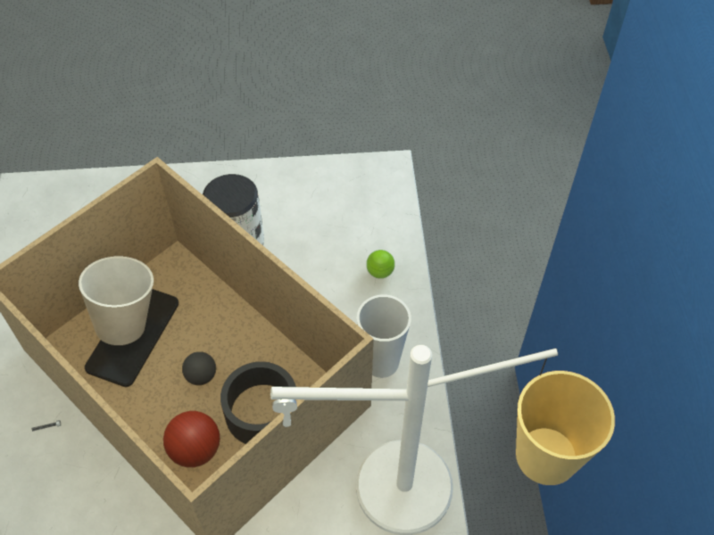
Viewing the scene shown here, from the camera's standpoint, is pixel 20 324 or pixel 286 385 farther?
pixel 286 385

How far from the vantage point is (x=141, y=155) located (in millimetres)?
2380

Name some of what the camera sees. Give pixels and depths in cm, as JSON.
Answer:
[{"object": "cup", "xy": [560, 425], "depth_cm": 91.4}]

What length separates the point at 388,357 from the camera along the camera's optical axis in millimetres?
1093

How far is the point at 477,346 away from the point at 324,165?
0.84 m

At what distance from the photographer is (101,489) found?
1.06m

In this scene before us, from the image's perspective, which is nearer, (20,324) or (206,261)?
(20,324)

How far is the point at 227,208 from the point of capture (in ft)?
3.82

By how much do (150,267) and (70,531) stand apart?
37.3 centimetres

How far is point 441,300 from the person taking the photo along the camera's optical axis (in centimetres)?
212.4

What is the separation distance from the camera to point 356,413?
3.610ft

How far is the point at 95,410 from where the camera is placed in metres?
1.00

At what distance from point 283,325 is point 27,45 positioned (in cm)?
185.2

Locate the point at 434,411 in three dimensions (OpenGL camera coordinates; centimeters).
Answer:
(9.7, -18.1, -112.2)

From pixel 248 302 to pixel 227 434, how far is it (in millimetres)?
191

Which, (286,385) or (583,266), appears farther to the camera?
(583,266)

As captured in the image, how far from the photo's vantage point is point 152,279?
1.12 metres

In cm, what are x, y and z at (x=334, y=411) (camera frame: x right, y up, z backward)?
(-2.6, -16.7, -103.5)
